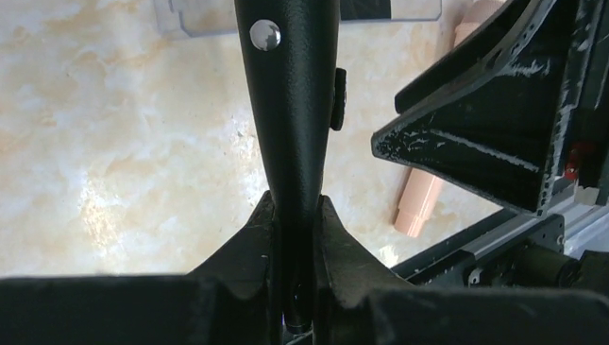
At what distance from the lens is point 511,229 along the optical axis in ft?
1.72

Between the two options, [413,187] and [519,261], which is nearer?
[413,187]

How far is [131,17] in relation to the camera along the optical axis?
0.25 metres

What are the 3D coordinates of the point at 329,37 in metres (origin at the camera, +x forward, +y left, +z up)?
(0.091, -0.006, 0.031)

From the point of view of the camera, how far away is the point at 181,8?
0.27 meters

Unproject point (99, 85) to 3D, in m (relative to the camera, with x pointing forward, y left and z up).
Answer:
(0.251, 0.129, 0.055)

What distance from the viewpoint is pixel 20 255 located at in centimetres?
25.0

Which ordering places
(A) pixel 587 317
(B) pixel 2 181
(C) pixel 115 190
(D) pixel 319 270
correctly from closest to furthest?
1. (A) pixel 587 317
2. (D) pixel 319 270
3. (B) pixel 2 181
4. (C) pixel 115 190

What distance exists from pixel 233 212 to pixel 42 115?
145 millimetres

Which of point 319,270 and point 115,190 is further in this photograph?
point 115,190

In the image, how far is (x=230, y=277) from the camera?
76 millimetres

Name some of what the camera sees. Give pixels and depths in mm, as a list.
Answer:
- card holder (291, 95): 91 mm

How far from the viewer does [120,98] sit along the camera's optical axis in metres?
0.26

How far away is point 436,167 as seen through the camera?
0.19 metres

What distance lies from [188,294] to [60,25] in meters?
0.26

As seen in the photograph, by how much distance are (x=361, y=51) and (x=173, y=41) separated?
0.523ft

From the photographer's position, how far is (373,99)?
366 millimetres

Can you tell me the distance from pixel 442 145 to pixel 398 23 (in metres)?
0.22
